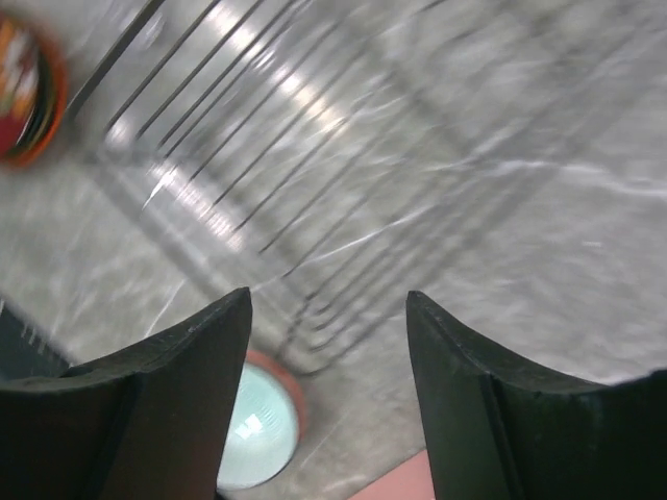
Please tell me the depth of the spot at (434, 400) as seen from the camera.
Its depth is about 4.0 in.
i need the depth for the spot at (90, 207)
Estimated at 15.8 in.
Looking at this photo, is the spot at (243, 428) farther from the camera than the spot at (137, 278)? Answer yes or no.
no
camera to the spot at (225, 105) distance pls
Close to 14.9 in.
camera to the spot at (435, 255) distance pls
The camera is 15.0 in from the spot at (435, 255).
